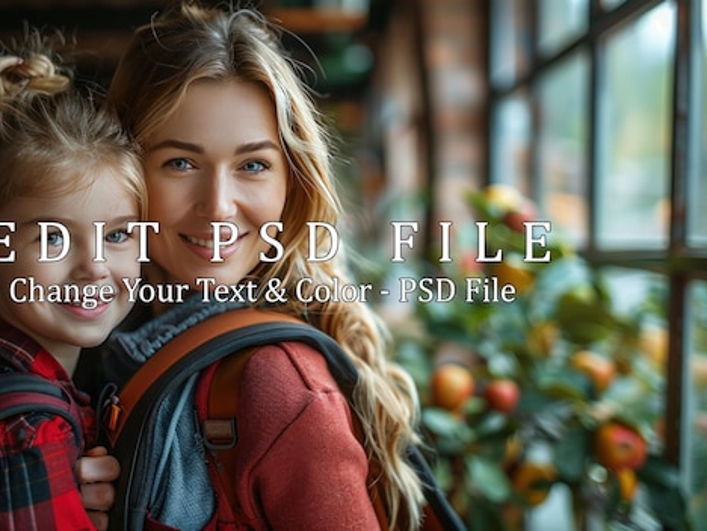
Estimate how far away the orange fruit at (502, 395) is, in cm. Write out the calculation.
Edges: (484, 394), (520, 394)
Actual span ≈ 4.8 cm
Apparent span = 520 - 484 = 36 px
Focal length ≈ 750 px
Distance = focal length × actual span / apparent span = 750 × 4.8 / 36 = 100.0 cm
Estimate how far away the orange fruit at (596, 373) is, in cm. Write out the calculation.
Edges: (576, 352), (608, 385)
Actual span ≈ 6.4 cm
Apparent span = √((608 - 576)² + (385 - 352)²) = 46 px
Distance = focal length × actual span / apparent span = 750 × 6.4 / 46 = 104.3 cm
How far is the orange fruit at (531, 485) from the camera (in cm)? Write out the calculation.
Edges: (533, 461), (533, 505)
Actual span ≈ 5.9 cm
Apparent span = 505 - 461 = 44 px
Distance = focal length × actual span / apparent span = 750 × 5.9 / 44 = 100.6 cm
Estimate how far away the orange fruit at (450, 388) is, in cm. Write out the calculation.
Edges: (453, 363), (453, 413)
Actual span ≈ 6.7 cm
Apparent span = 413 - 363 = 50 px
Distance = focal length × actual span / apparent span = 750 × 6.7 / 50 = 100.5 cm
